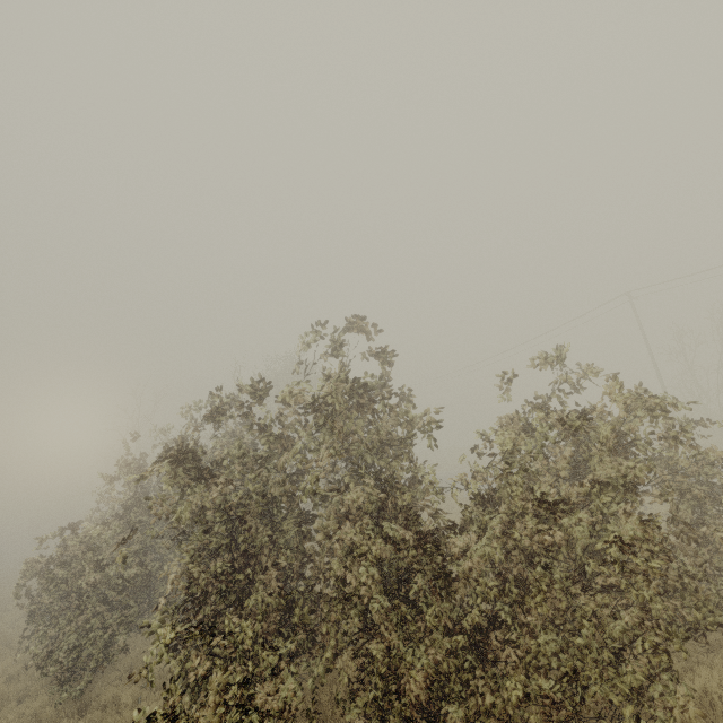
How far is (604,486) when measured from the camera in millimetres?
5117

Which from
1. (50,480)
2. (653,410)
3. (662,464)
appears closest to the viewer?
(653,410)

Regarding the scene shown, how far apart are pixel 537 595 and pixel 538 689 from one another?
1.08 metres

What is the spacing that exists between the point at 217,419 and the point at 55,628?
25.7 ft

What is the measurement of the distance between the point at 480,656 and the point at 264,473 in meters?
4.56

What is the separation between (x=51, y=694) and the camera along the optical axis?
344 inches

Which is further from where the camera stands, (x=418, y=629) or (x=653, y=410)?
(x=653, y=410)

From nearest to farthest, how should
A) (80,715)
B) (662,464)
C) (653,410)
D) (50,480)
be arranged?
(653,410) < (662,464) < (80,715) < (50,480)

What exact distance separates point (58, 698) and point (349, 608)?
824 cm

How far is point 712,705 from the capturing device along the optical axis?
5.36 meters

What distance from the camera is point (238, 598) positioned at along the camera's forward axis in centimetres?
652

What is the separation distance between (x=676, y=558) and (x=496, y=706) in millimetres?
3492

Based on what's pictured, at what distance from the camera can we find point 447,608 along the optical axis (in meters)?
5.61

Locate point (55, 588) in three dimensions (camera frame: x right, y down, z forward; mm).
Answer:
(-8473, 6280, 10023)

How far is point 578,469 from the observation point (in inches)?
256

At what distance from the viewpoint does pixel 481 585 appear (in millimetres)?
5621

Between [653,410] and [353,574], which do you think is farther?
[653,410]

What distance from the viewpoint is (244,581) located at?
21.9ft

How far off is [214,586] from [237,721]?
340cm

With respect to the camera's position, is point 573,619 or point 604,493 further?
point 573,619

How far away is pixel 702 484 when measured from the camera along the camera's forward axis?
23.5 ft

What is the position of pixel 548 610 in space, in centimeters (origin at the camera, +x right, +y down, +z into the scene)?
(249, 331, 481)

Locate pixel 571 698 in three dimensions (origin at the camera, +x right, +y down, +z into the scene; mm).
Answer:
(2710, 4362, 4676)
